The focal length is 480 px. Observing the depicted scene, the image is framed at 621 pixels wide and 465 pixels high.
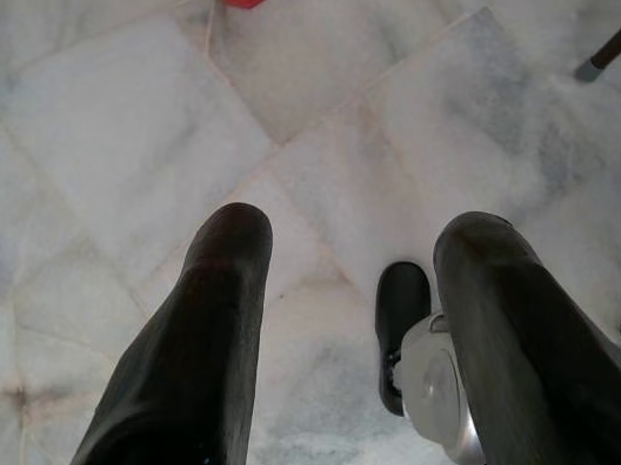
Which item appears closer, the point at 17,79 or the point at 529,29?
the point at 529,29

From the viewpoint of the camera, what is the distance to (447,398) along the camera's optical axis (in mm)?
333

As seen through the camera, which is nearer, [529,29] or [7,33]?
[529,29]

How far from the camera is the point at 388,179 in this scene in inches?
25.18

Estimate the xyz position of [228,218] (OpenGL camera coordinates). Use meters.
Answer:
(-0.017, 0.003, -0.101)

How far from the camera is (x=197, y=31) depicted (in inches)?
26.20

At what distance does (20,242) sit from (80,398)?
24.2 cm

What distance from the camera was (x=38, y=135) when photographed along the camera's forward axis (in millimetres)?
692

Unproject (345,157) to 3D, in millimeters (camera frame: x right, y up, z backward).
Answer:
(47, 102, -645)

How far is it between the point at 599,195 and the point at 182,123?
1.880 feet

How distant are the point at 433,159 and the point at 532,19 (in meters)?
0.231

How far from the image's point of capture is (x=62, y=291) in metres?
0.688

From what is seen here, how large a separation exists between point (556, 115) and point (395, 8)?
10.29 inches

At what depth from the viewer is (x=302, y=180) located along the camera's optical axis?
0.651 metres

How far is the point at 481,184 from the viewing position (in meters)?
0.628

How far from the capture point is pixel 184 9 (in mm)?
667

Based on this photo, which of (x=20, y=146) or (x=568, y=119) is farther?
(x=20, y=146)
